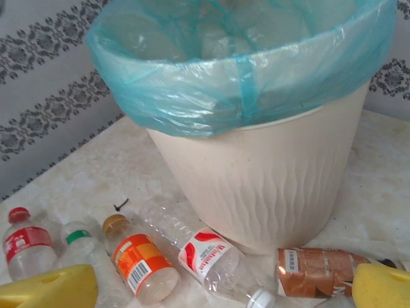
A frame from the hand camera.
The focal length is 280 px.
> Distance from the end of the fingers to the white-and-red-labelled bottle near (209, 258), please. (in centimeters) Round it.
Approximately 26 cm.
